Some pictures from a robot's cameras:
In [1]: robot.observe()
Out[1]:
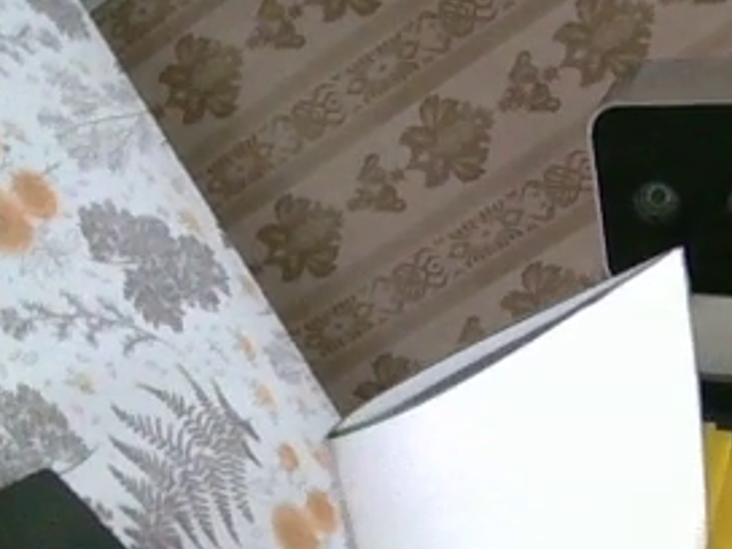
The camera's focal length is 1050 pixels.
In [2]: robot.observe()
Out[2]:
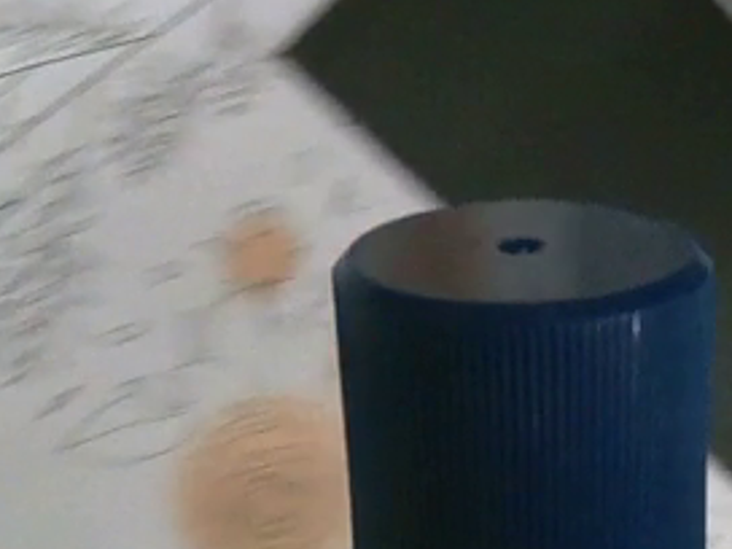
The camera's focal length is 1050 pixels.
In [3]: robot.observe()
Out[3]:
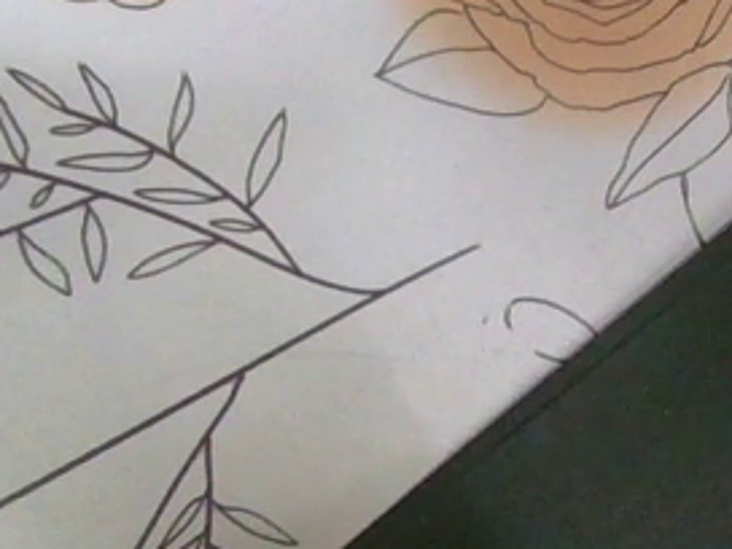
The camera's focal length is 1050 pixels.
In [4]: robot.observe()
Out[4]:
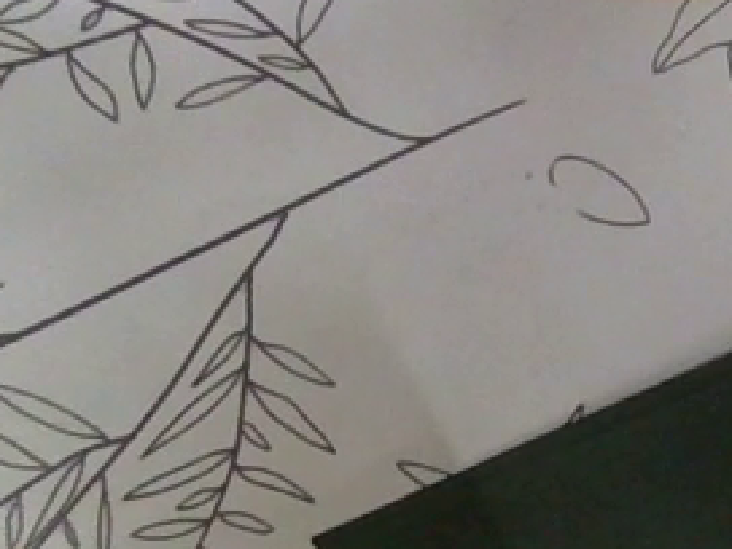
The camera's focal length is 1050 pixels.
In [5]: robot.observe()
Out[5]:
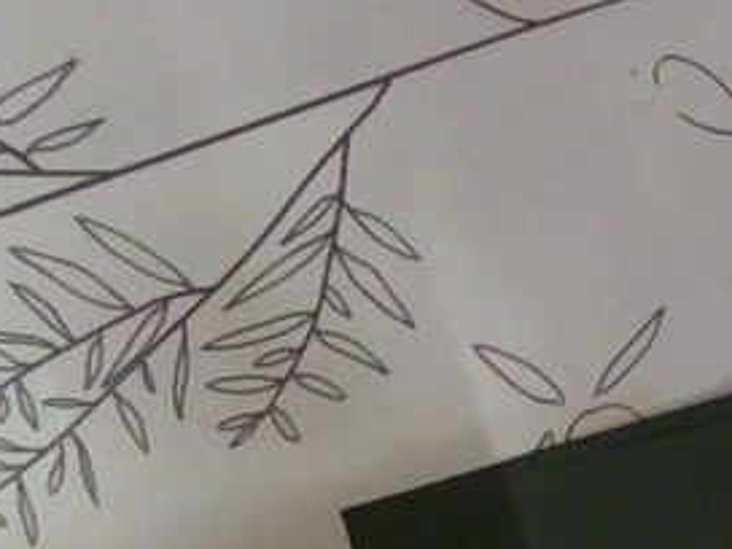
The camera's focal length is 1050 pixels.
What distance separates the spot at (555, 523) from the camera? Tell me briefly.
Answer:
93 mm, roughly.
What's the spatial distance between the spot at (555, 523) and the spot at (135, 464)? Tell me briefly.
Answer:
approx 37 mm
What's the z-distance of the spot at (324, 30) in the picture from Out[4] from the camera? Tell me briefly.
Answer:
About 95 mm.
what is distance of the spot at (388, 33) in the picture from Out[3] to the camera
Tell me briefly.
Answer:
Somewhere near 98 mm.
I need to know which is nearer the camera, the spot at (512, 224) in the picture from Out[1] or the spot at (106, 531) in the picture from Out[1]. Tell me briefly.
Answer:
That's the spot at (106, 531) in the picture from Out[1].
